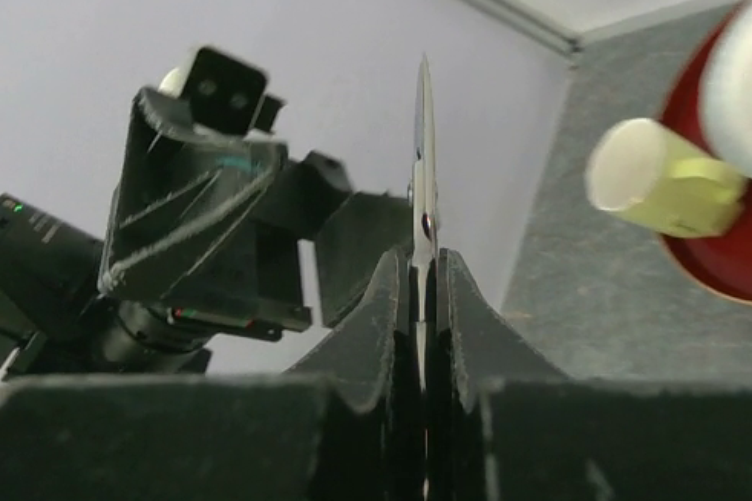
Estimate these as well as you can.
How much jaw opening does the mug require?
Approximately 8 centimeters

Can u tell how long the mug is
Approximately 13 centimeters

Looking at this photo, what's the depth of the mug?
Approximately 47 centimeters

